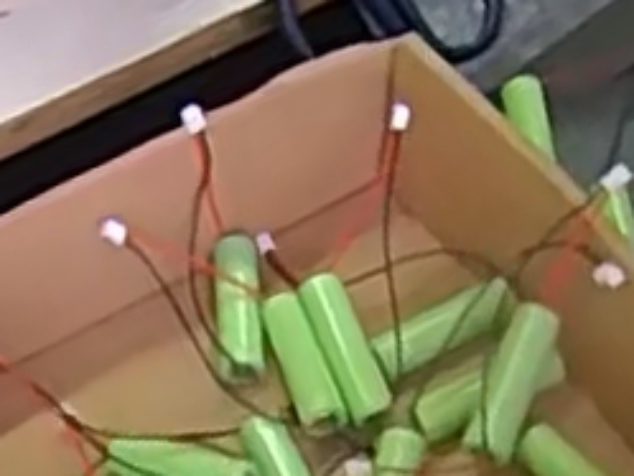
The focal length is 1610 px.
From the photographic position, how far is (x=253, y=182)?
513mm

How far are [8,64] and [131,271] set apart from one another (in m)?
0.09

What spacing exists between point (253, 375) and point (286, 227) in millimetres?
62

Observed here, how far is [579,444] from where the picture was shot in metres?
0.48

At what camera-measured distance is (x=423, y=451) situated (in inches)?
18.99

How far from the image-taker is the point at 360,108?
1.688 feet

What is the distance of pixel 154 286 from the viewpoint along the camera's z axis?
51.6 cm

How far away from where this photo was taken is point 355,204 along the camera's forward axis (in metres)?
0.55

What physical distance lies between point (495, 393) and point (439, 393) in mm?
19

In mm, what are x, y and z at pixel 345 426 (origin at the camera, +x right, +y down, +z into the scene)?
(8, 57, 486)

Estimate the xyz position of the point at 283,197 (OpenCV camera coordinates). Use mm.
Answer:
(-11, -13, 528)

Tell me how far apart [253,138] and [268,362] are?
7.0cm

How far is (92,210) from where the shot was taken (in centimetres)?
48.3

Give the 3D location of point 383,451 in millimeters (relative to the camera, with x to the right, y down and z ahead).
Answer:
(20, 63, 475)

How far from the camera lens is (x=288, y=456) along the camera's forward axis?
470 millimetres

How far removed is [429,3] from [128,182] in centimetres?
14.9

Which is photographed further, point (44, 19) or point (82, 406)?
point (44, 19)

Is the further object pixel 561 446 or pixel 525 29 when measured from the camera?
pixel 525 29

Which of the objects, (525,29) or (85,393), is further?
(525,29)

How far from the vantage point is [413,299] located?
520mm

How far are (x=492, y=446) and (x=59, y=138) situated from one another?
0.608 feet
